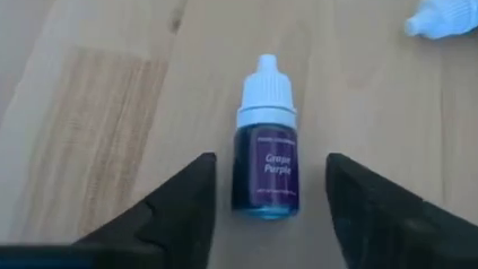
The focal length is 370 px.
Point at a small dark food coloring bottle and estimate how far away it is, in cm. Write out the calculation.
Location: (266, 172)
Edges: (235, 136), (296, 136)
Span in pixels = 296 − 235 = 61 px
Physical span ≈ 1.7 cm
Distance from the camera = focal length × physical span / span in pixels = 370 × 1.7 / 61 = 10.3 cm
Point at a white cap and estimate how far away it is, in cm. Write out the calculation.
Location: (268, 107)
Edges: (242, 90), (291, 91)
Span in pixels = √((291 − 242)² + (91 − 90)²) = 49 px
Physical span ≈ 1.4 cm
Distance from the camera = focal length × physical span / span in pixels = 370 × 1.4 / 49 = 10.6 cm
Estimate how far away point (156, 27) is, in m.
0.131
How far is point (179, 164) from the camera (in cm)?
11.4
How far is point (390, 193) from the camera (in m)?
0.077
